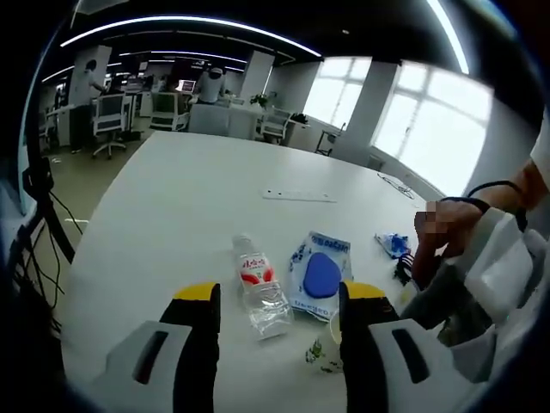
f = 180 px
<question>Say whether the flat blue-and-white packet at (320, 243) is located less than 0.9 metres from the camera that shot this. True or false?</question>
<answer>True.</answer>
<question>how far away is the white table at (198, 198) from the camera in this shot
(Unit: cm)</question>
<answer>40.7 centimetres.</answer>
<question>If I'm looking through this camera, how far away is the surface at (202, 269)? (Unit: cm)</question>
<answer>25.8 centimetres.</answer>
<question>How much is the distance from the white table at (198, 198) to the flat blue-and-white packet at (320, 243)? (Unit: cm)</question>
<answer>30.5 centimetres.</answer>
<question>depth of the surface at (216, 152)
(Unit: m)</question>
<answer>0.690 metres.</answer>
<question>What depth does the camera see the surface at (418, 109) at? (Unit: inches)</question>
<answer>70.4 inches.</answer>
